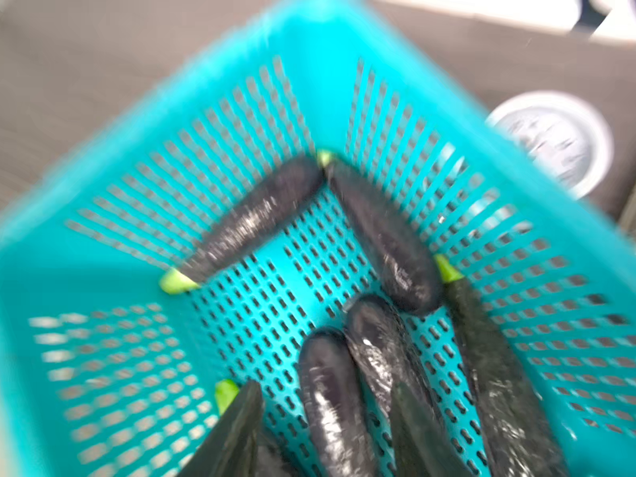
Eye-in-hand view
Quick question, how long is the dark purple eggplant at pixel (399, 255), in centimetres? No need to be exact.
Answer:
12 cm, roughly.
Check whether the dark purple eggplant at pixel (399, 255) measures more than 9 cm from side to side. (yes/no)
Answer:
no
